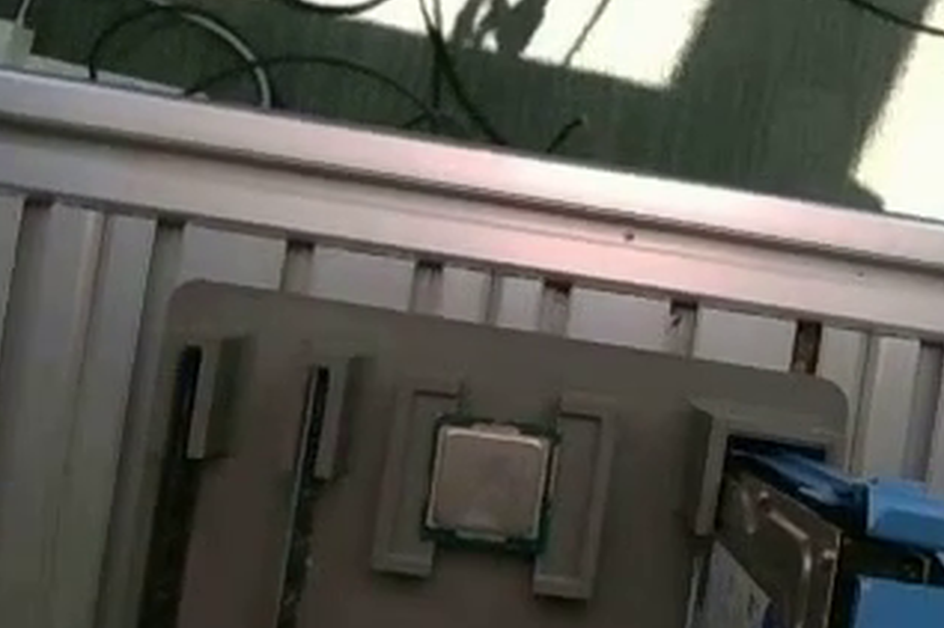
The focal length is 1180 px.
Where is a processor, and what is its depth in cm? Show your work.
Position in the image: (483, 483)
Edges: (432, 475), (550, 492)
Span in pixels = sqrt((550 - 432)^2 + (492 - 475)^2) = 119 px
Physical span: about 3.5 cm
Depth = focal length * physical span / span in pixels = 1180 * 3.5 / 119 = 34.7 cm
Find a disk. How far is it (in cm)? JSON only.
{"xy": [760, 599], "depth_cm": 26.1}
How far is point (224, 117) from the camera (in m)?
0.360
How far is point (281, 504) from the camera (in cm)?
35.0
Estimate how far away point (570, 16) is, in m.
1.210
